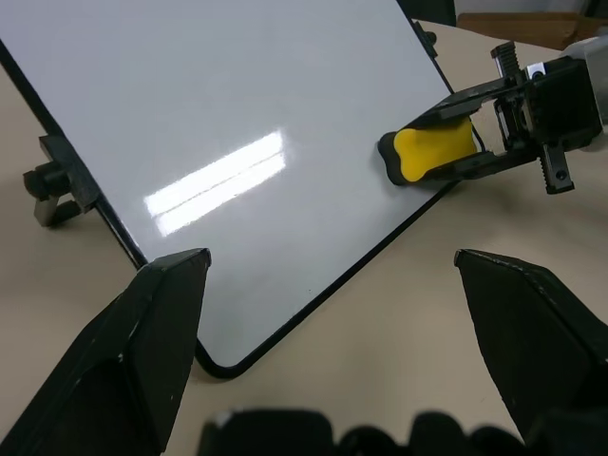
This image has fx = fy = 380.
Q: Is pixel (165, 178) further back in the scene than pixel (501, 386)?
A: yes
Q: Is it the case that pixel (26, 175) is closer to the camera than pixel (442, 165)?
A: yes
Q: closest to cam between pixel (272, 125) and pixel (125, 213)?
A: pixel (125, 213)
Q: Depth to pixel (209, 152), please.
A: 7.3 inches
